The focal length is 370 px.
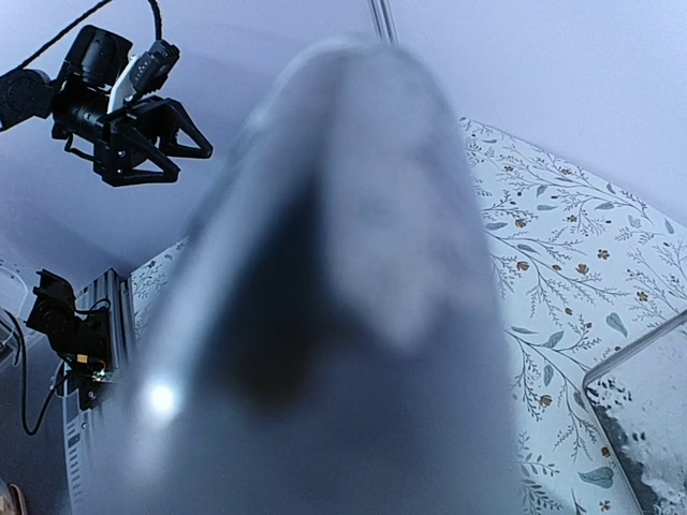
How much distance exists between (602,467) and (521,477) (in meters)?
0.07

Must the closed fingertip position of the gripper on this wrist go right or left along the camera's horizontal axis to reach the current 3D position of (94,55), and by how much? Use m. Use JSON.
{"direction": "left", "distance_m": 0.280}

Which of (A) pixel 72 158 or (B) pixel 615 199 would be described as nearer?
(B) pixel 615 199

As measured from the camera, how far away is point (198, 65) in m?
0.54

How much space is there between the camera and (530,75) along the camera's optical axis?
0.48 metres

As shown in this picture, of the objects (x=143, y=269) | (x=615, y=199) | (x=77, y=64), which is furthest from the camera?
(x=143, y=269)

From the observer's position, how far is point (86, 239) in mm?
578

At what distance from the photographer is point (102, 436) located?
0.37 m

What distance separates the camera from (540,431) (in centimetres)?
26.4

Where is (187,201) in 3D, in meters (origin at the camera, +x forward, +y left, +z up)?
(0.660, 0.306, 0.106)

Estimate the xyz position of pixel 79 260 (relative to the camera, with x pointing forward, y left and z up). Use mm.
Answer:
(589, 521, -8)

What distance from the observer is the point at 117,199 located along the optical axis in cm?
57.7

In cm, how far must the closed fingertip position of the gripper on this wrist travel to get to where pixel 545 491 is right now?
25.4

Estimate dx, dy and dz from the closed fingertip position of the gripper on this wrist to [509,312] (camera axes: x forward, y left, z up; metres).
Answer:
(0.264, -0.172, -0.008)

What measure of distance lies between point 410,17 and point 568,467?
75.1cm

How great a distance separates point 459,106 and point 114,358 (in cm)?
75.9

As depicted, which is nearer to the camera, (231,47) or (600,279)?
(600,279)

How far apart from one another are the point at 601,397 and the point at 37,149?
843mm

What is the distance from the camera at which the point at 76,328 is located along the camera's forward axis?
16.63 inches

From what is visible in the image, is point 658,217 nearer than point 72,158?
Yes

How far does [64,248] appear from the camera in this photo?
0.56 meters

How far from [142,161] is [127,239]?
37.6 cm

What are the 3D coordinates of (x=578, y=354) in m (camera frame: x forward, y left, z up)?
(0.300, -0.228, -0.097)

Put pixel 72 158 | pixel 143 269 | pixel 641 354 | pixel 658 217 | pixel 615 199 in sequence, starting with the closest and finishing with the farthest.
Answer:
pixel 641 354 → pixel 658 217 → pixel 615 199 → pixel 72 158 → pixel 143 269

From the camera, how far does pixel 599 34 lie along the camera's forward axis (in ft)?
1.09

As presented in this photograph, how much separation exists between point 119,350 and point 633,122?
0.81 metres

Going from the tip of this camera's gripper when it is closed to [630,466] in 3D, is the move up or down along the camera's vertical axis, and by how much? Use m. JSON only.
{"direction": "down", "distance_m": 0.127}
